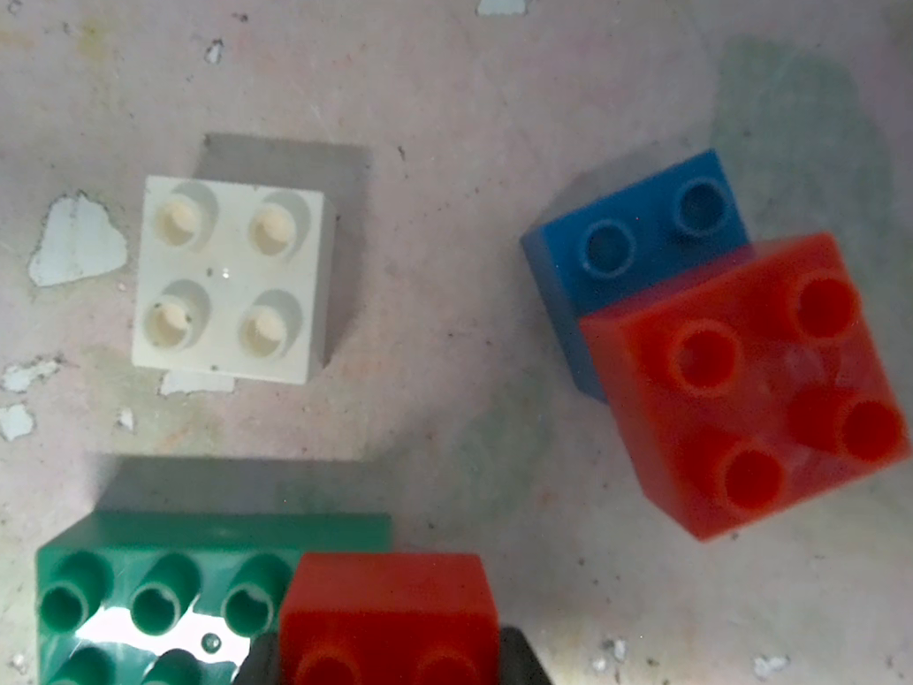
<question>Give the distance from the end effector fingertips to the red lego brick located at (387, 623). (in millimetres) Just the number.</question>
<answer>14</answer>
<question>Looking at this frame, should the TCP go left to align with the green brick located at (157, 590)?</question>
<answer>yes</answer>
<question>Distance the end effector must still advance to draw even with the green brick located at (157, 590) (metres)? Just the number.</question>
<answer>0.015</answer>
